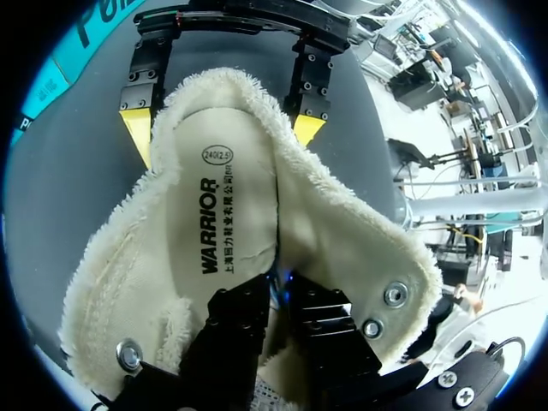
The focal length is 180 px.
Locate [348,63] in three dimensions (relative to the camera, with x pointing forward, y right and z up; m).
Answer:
(0.169, 0.092, 0.196)

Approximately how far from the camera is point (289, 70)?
0.453 ft

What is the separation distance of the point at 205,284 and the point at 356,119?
195 millimetres

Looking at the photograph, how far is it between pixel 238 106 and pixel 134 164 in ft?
0.273

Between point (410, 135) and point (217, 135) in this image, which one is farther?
point (410, 135)

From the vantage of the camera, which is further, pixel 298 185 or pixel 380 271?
pixel 298 185

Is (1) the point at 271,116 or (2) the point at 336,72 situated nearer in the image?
(1) the point at 271,116

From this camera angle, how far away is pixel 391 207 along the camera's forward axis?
0.166 metres

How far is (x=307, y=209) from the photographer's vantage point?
0.086 meters

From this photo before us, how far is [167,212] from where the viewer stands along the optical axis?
0.077 meters

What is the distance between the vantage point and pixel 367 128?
16.3 centimetres

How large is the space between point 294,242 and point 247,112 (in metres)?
0.080

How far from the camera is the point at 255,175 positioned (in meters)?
0.099

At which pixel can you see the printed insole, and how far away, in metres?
(227, 232), 0.093 metres

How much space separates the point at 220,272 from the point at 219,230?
2.3 centimetres

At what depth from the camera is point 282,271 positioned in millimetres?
105

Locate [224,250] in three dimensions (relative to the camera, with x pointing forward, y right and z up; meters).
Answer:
(0.093, -0.029, -0.021)

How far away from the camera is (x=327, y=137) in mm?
144
